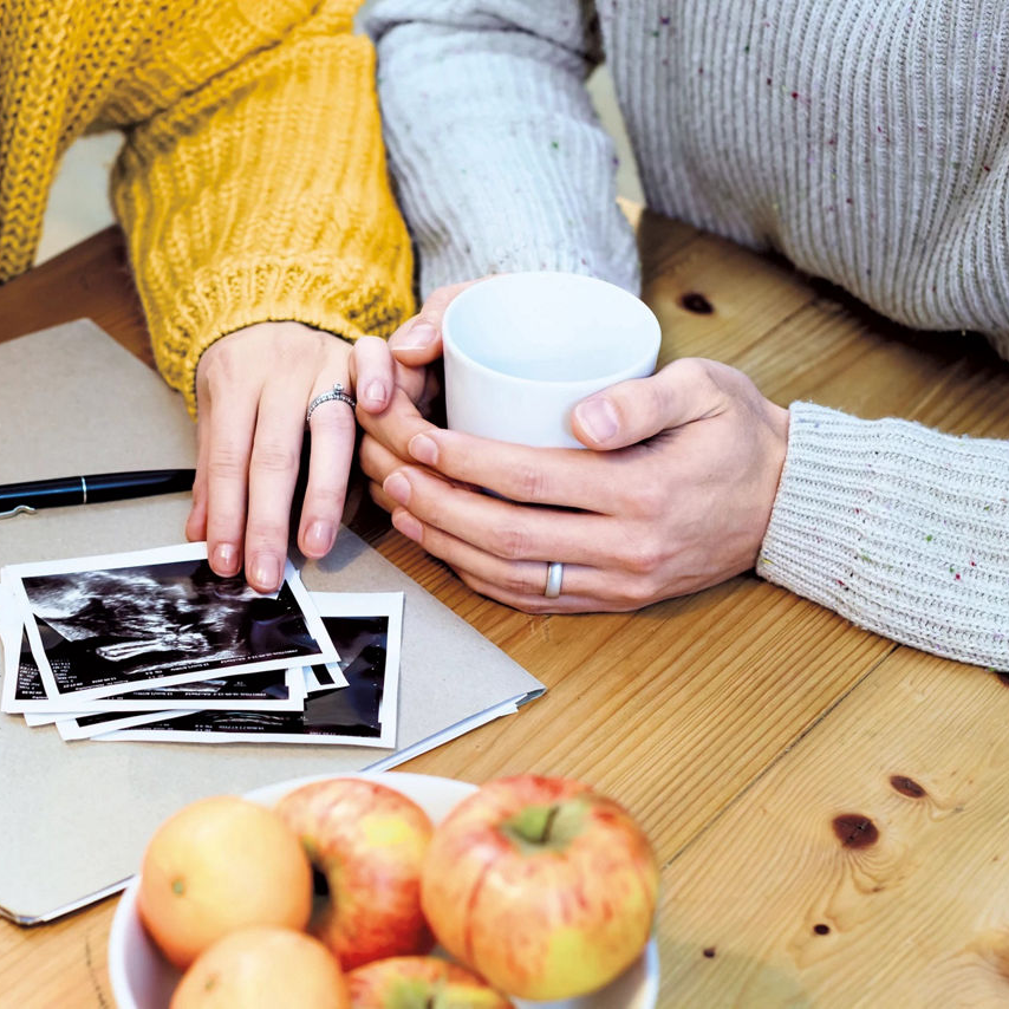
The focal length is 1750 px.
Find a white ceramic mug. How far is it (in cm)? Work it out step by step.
Position in the image: (540, 352)
Opposite edges: (446, 388), (650, 313)
Size in pixels = sqrt((650 - 446)^2 + (388 - 313)^2) = 217 px
Real size ≈ 8.7 cm
Depth = focal length * real size / size in pixels = 1750 * 8.7 / 217 = 70.2 cm
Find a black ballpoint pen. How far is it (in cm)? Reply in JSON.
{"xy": [27, 496], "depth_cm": 74.4}
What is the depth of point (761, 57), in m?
0.833
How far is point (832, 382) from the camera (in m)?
0.831
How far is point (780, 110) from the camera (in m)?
0.841
